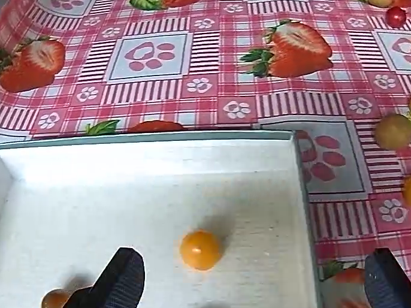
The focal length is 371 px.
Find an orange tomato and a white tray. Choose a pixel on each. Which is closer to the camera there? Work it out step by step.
Orange tomato: at (199, 250), depth ≈ 18.7 cm
White tray: at (154, 148), depth ≈ 21.9 cm
Compare the depths: 18.7 < 21.9
Closer to the camera: orange tomato
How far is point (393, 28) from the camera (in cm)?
35.2
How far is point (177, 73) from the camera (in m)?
0.303
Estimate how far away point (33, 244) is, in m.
0.202
